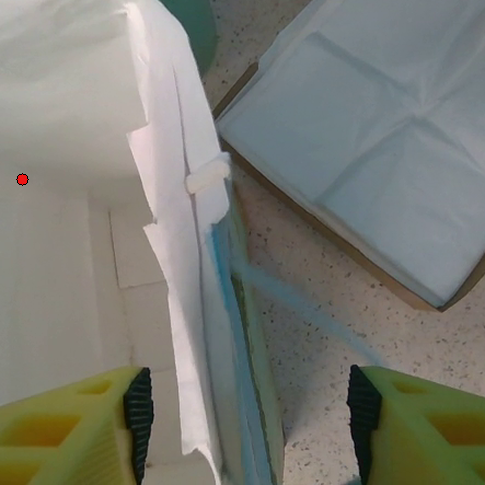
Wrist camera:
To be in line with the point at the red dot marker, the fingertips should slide 12.8 cm to the left.
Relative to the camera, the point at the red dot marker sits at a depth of 24.4 cm.
